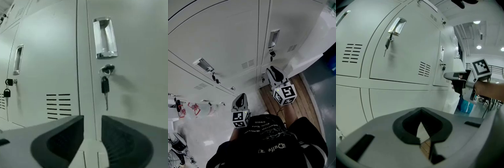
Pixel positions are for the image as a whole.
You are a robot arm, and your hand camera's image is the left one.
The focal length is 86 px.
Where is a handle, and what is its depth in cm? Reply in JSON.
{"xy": [103, 37], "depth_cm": 18.4}
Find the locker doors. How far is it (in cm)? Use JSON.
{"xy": [149, 72], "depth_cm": 15.1}
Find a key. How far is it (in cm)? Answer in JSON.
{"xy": [105, 84], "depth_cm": 15.5}
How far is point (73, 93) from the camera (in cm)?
18.0
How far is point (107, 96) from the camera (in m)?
0.162
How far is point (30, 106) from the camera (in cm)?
20.1
